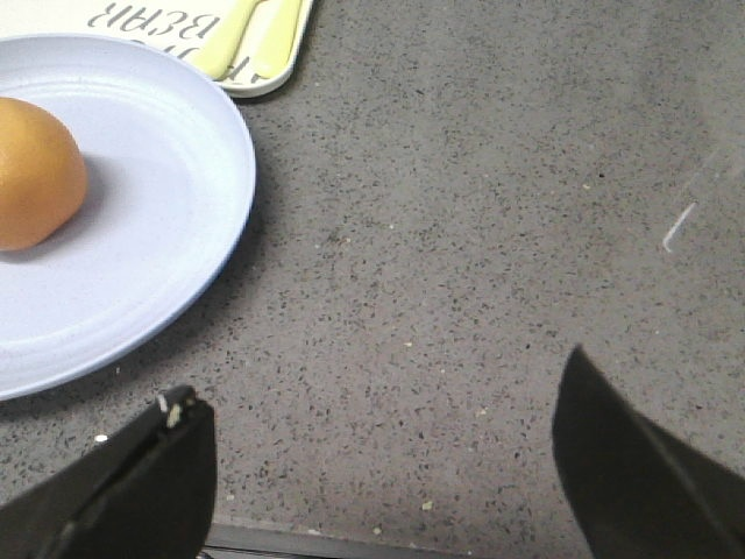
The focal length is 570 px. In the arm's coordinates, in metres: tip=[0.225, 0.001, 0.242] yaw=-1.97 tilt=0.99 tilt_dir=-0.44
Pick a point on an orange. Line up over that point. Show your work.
Orange: at (35, 175)
Going straight down, the gripper lands at: (367, 550)
Offset right in the image ≈ -0.147 m
Offset up in the image ≈ 0.140 m
Image right, in the arm's axes = (cos(yaw), sin(yaw)) = (cos(-1.97), sin(-1.97)) = (-0.389, -0.921)
Image up, in the arm's axes = (-sin(yaw), cos(yaw)) = (0.921, -0.389)
Move = offset right × image right + offset up × image up = -0.147 × (-0.389, -0.921) + 0.140 × (0.921, -0.389) = (0.186, 0.081) m
Target = tip + move = (0.225, 0.001) + (0.186, 0.081) = (0.411, 0.082) m
Length of the move = √(0.186² + 0.081²) = 0.203 m
Lined up before the move (within 0.02 m)? 0.203 ≥ 0.02, so no
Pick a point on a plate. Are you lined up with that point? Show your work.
Plate: at (141, 233)
Going straight down, the gripper lands at: (367, 550)
Offset right in the image ≈ -0.117 m
Offset up in the image ≈ 0.148 m
Image right, in the arm's axes = (cos(yaw), sin(yaw)) = (cos(-1.97), sin(-1.97)) = (-0.389, -0.921)
Image up, in the arm's axes = (-sin(yaw), cos(yaw)) = (0.921, -0.389)
Move = offset right × image right + offset up × image up = -0.117 × (-0.389, -0.921) + 0.148 × (0.921, -0.389) = (0.182, 0.050) m
Target = tip + move = (0.225, 0.001) + (0.182, 0.050) = (0.407, 0.051) m
Length of the move = √(0.182² + 0.050²) = 0.189 m
Lined up (within 0.02 m)? 0.189 ≥ 0.02, so no
